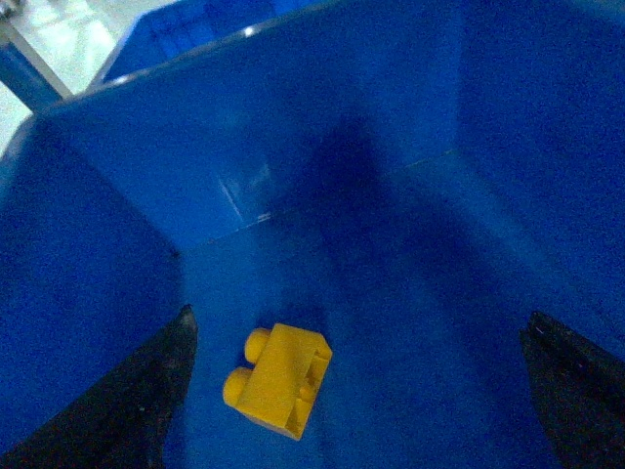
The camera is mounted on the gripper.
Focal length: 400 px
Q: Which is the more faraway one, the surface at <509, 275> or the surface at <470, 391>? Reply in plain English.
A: It's the surface at <509, 275>.
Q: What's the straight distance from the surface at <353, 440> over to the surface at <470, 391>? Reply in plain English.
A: Approximately 81 mm.
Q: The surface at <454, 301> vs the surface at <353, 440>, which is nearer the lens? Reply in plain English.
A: It's the surface at <353, 440>.
